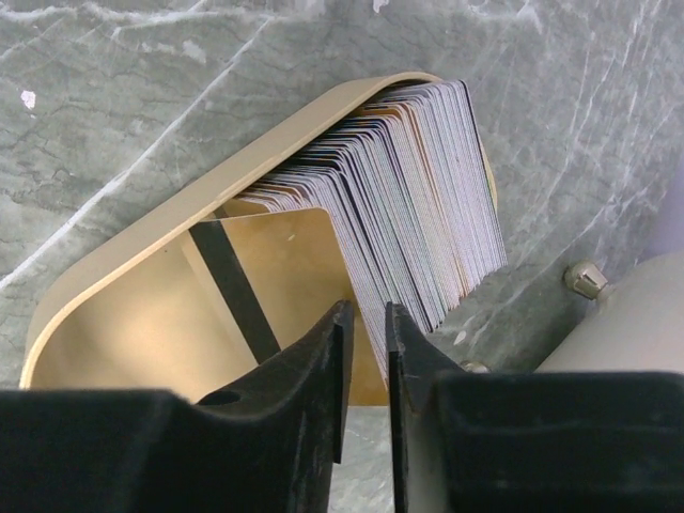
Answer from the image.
Q: Checking: how far is the spot at (44, 214) from my camera right now?
A: Approximately 16.2 cm.
Q: Find the distance between the spot at (399, 288) and the camera.
A: Approximately 16.9 cm.
Q: Hey, which is nearer the camera, the spot at (213, 275) or the spot at (267, 105)?
A: The spot at (213, 275).
